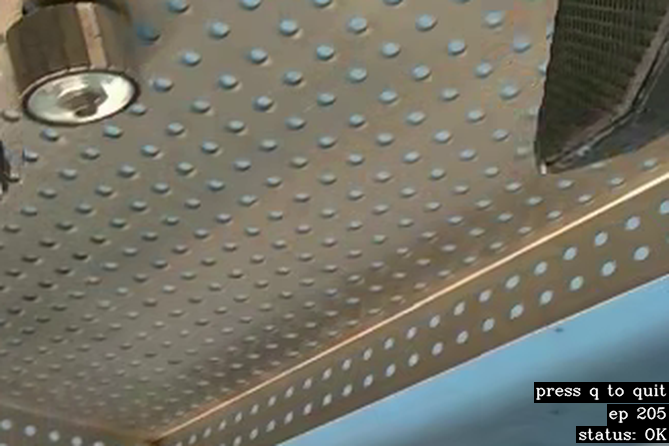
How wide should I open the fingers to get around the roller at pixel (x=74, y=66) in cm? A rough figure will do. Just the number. 4
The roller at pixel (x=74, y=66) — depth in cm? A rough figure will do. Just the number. 22
